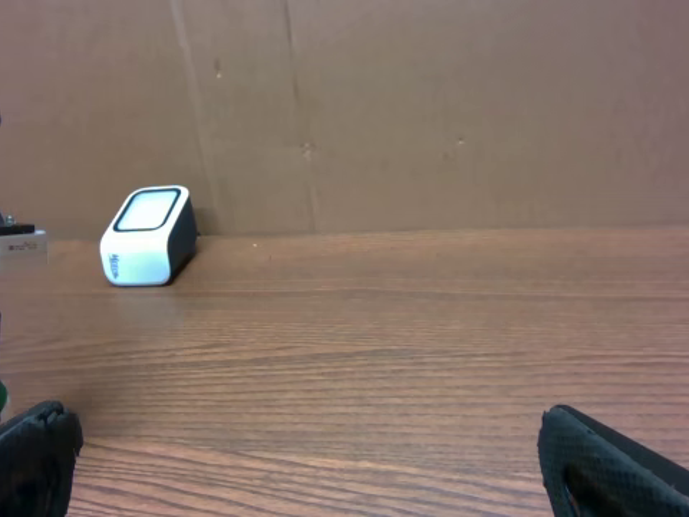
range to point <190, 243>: 60.8 cm
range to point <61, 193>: 70.5 cm
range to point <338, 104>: 57.5 cm
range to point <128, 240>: 53.8 cm
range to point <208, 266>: 59.4 cm
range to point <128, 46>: 58.3 cm
